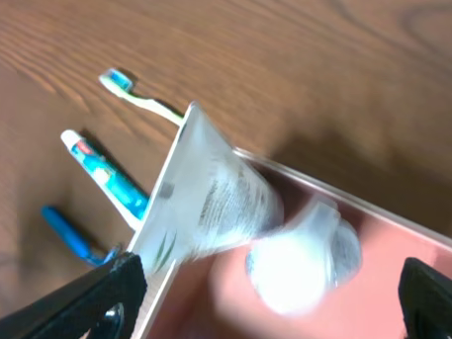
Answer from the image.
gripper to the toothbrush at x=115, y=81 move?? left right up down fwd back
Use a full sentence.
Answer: Go 7.2 inches to the left, 0.1 inches up and 12.4 inches forward.
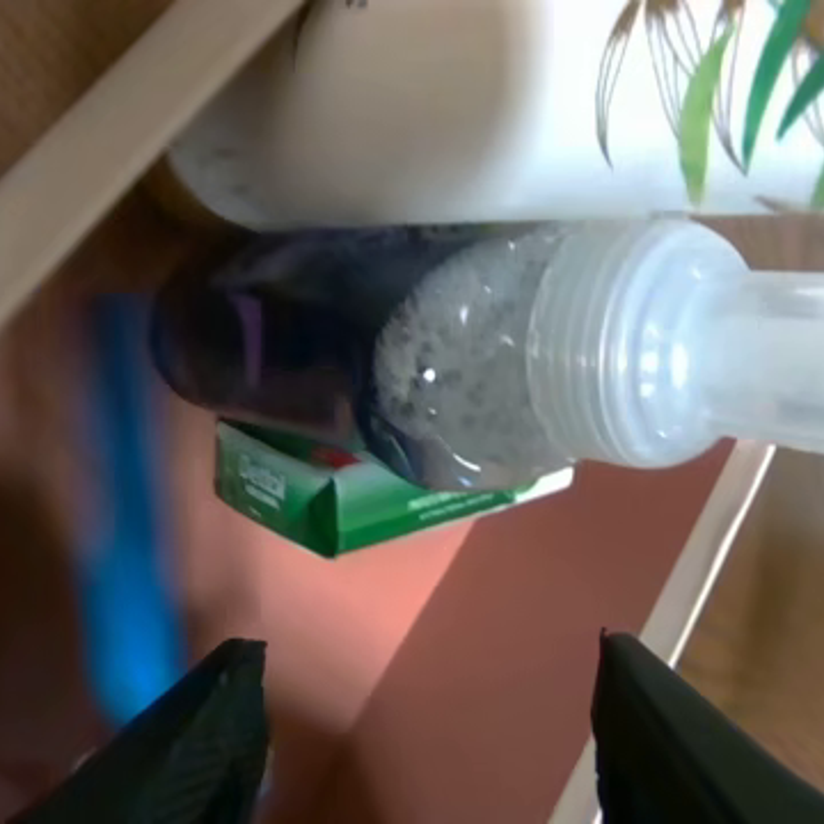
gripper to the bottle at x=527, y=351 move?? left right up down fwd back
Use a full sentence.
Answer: Go 0.7 inches to the right, 1.1 inches up and 1.6 inches forward.
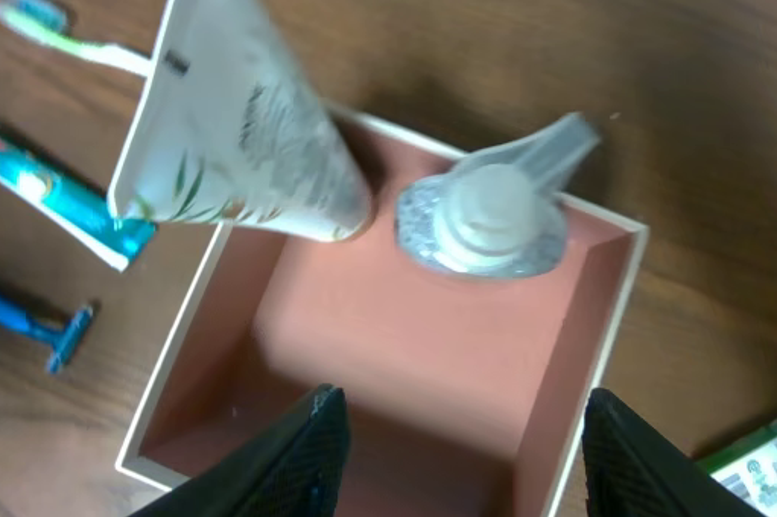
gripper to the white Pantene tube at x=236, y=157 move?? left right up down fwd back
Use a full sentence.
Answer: Go 2.7 inches to the left, 1.3 inches up and 3.0 inches forward.
